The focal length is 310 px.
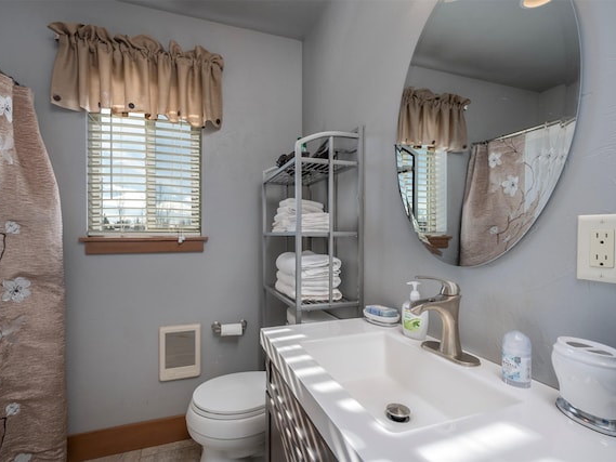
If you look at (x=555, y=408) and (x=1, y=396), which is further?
(x=1, y=396)

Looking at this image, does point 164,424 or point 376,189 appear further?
point 164,424

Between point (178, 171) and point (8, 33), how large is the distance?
3.29 feet

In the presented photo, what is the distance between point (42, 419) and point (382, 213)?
70.6 inches

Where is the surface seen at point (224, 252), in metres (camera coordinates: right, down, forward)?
(-0.51, 0.13, 1.85)

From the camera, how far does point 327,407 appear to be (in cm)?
57

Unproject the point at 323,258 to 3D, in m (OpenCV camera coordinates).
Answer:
(0.06, 0.12, 1.34)

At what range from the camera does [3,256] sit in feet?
4.22

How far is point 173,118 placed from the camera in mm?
1701

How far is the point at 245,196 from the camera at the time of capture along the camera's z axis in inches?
74.6

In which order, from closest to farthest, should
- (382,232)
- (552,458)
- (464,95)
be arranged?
(552,458), (464,95), (382,232)

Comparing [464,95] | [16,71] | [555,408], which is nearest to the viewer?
[555,408]

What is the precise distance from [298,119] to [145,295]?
1.43m

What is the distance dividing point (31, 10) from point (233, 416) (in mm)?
2176

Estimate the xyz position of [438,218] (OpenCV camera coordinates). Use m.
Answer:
(0.39, -0.04, 0.94)

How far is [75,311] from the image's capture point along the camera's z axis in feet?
5.14

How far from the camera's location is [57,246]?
142 centimetres

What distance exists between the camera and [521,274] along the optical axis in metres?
0.72

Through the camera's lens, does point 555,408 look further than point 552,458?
Yes

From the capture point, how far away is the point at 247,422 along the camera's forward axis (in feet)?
4.10

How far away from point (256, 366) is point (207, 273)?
667 mm

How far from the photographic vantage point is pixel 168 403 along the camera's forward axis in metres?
1.73

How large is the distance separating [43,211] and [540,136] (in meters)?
1.87
